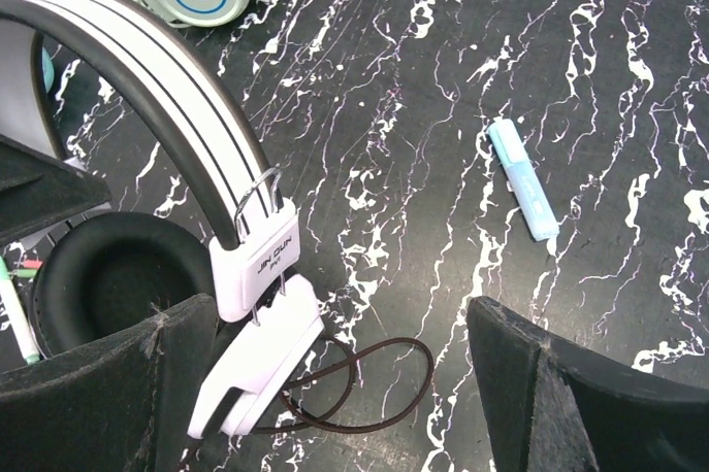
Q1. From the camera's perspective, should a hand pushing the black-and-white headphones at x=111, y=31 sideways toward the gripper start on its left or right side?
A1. left

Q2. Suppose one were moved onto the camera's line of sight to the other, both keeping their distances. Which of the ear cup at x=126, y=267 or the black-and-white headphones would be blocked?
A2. the ear cup

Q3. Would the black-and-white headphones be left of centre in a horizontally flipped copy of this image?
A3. no

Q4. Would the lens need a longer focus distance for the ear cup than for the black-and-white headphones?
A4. yes

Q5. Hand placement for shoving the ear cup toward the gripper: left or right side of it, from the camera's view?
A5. left

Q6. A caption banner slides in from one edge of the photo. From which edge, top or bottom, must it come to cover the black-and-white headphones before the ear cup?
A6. top

